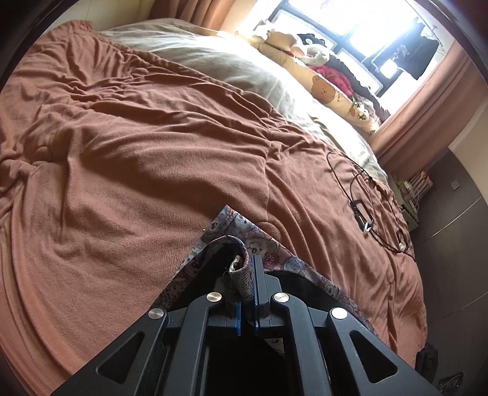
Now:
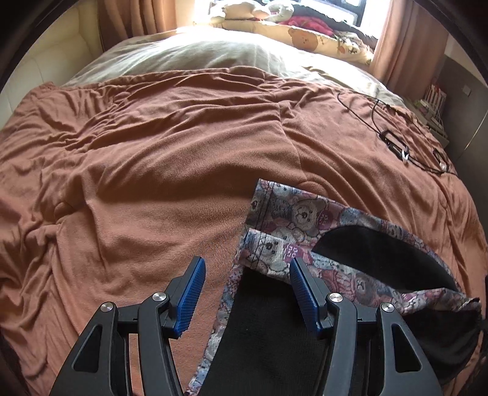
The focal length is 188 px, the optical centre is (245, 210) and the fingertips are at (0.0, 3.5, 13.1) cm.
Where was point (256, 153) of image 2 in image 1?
[233, 180]
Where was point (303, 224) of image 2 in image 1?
[250, 257]
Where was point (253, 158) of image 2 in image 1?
[228, 184]
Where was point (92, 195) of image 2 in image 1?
[75, 154]
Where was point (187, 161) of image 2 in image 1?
[170, 163]
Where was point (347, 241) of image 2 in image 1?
[286, 285]
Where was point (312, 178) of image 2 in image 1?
[272, 221]
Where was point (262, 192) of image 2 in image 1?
[224, 218]
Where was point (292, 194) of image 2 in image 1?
[249, 229]
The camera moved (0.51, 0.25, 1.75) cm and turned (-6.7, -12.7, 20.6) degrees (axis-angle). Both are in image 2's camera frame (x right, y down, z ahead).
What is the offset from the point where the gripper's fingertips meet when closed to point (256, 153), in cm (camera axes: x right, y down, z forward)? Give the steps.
Same point in image 1: (233, 180)
Lens distortion: small
Without the rotation = (233, 180) rotated by (6.7, 12.7, -20.6) degrees = (260, 156)
Shift in x = 260 - 256 = 4 px, too small to triangulate
Depth ~ 24.6 cm
Right of the camera ~ 1.5 cm
Down from the camera ~ -7.8 cm
Offset = (right, down, depth) - fingertips = (1.5, -7.8, 24.6) - (0.0, 3.5, 13.1) = (1.5, -11.3, 11.5) cm
Would closing now pinch that exact spot? no
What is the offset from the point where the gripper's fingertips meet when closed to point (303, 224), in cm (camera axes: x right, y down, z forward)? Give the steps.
Same point in image 1: (250, 257)
Lens distortion: small
Without the rotation = (250, 257) rotated by (6.7, 12.7, -20.6) degrees = (304, 224)
Shift in x = 304 - 303 = 1 px, too small to triangulate
Depth ~ 20.7 cm
Right of the camera ~ 6.6 cm
Down from the camera ~ 1.6 cm
Offset = (right, down, depth) - fingertips = (6.6, 1.6, 20.7) - (0.0, 3.5, 13.1) = (6.6, -1.9, 7.6) cm
Would closing now pinch that exact spot? no
